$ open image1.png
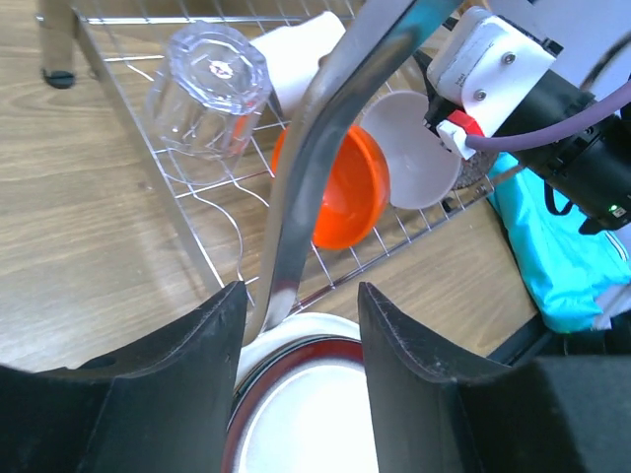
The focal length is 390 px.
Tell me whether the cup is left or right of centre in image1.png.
Left.
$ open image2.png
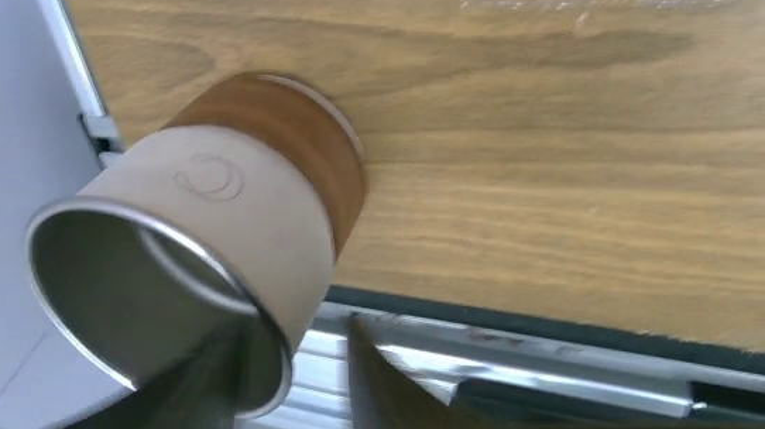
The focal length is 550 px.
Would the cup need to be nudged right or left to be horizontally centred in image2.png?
Right.
